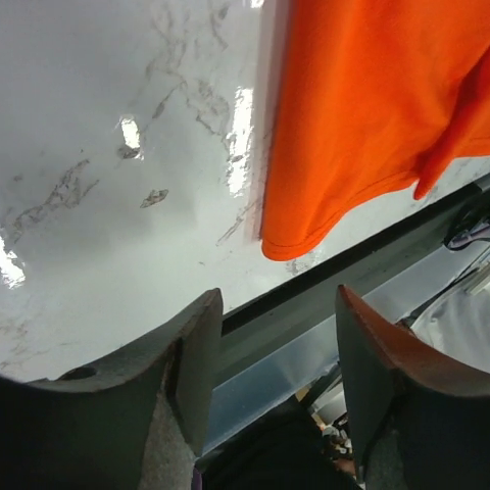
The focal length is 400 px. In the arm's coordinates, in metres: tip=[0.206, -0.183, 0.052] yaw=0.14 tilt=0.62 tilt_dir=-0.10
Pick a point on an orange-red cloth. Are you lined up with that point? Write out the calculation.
Orange-red cloth: pixel (398, 87)
Going straight down, the gripper lands at: (212, 211)
Error right in the image ≈ 0.087 m
Error up in the image ≈ 0.031 m
Image right, in the arm's axes = (cos(yaw), sin(yaw)) = (cos(0.14), sin(0.14)) = (0.990, 0.140)
Image up, in the arm's axes = (-sin(yaw), cos(yaw)) = (-0.140, 0.990)
Move = error right × image right + error up × image up = 0.087 × (0.990, 0.140) + 0.031 × (-0.140, 0.990) = (0.082, 0.043) m
Goal = tip + move = (0.206, -0.183) + (0.082, 0.043) = (0.288, -0.140) m
Length of the move = √(0.082² + 0.043²) = 0.093 m
Lined up (within 0.02 m)? 0.093 ≥ 0.02, so no
